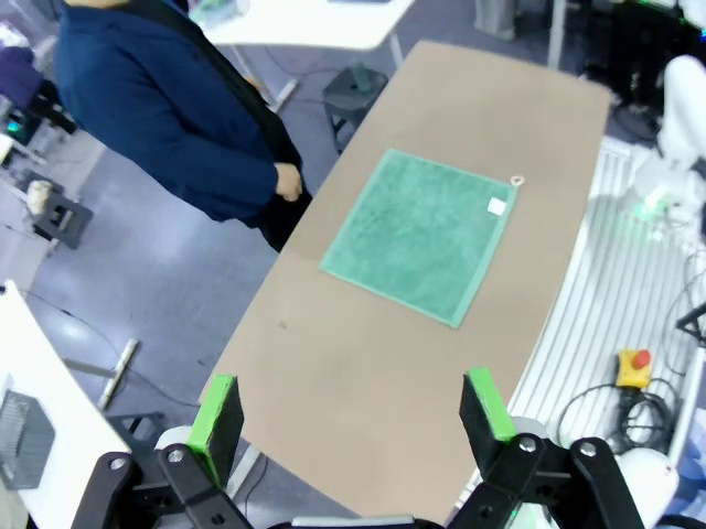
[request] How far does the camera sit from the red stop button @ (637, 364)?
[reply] 672 mm
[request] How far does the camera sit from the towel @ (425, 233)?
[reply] 855 mm
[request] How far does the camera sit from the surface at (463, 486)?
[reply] 651 mm
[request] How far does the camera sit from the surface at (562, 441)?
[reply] 735 mm
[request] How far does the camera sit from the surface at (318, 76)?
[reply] 2451 mm
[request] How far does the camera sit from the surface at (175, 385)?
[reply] 1922 mm
